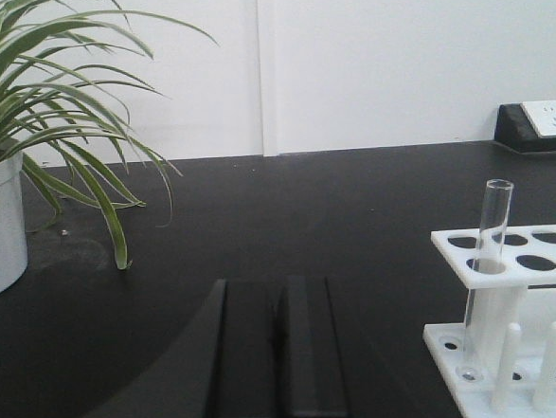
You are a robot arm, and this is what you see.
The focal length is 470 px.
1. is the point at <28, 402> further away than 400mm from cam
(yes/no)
No
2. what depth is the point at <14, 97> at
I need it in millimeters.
About 411mm.
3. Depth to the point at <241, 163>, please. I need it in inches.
Looks like 31.8in.
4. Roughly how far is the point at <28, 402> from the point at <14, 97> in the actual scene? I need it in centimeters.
Just about 25.4cm.
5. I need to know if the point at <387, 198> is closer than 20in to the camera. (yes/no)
No
